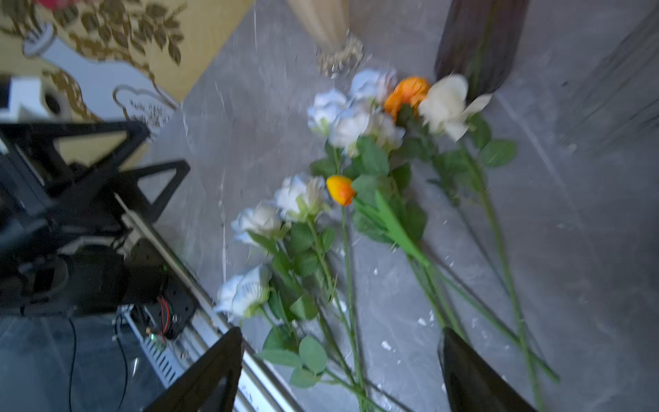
lateral delta fingertips to the yellow tulip located at (x=339, y=187)
(in centimetres)
right 0.2
How far should the fingers shift up or down, in the wrist frame, to be in line with the green stem located at (x=342, y=382) in centimetres?
down 23.3
fingertips to the orange rose located at (x=413, y=88) under 67 centimeters? Answer yes or no.
yes
What left-right shift would put the TCP in line with the green stem located at (x=342, y=382) in centimetres?
right 0.5
How far past the fingertips, in the pointing direction, is the green stem located at (x=342, y=382) in centimetres? Digits only.
10.9
